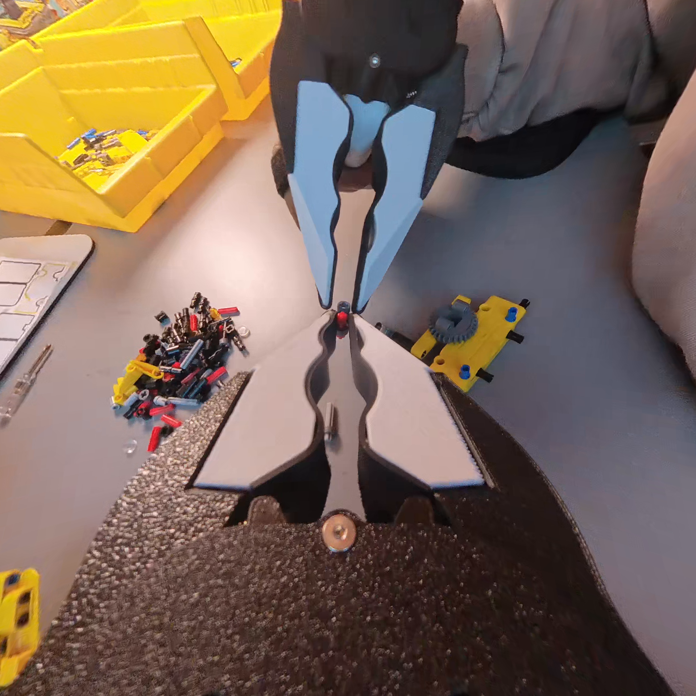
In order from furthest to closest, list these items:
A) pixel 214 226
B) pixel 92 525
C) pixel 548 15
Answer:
pixel 214 226
pixel 548 15
pixel 92 525

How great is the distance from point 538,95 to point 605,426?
0.836ft

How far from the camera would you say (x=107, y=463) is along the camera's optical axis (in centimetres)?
19.4

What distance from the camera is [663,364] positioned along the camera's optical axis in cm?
16.7

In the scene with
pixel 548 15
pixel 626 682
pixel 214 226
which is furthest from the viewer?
pixel 214 226

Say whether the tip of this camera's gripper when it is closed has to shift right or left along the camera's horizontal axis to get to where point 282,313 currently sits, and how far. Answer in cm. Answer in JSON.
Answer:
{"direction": "left", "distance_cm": 5.2}

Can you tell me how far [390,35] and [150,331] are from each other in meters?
0.250

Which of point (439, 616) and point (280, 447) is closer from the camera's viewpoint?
point (439, 616)

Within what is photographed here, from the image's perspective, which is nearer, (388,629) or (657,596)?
(388,629)

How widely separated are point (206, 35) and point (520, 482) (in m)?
0.483

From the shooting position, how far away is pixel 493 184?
0.856 feet

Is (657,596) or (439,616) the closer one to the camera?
(439,616)

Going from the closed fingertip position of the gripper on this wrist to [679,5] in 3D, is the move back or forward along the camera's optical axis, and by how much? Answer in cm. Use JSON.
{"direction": "forward", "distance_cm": 4.1}

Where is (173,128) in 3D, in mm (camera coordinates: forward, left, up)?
(303, 181, 228)

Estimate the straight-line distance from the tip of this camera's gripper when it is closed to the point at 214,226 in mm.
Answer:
228

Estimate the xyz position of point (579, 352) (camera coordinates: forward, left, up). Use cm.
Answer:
(17.8, -14.1, -0.3)

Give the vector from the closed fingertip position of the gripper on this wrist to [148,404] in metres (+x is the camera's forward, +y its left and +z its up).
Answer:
(0.054, 0.142, -0.054)

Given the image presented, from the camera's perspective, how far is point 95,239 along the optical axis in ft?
1.053

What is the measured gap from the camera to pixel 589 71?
0.745ft

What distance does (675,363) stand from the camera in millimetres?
166

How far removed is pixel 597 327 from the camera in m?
0.184

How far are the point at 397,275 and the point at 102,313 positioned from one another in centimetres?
26.5

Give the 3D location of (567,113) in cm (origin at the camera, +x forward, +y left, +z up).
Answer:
(25.5, -19.2, 20.5)

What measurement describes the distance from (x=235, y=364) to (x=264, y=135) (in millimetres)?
324

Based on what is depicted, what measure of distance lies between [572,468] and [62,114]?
0.722 m

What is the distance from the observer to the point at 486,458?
0.070 m

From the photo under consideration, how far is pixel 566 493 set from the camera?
146mm
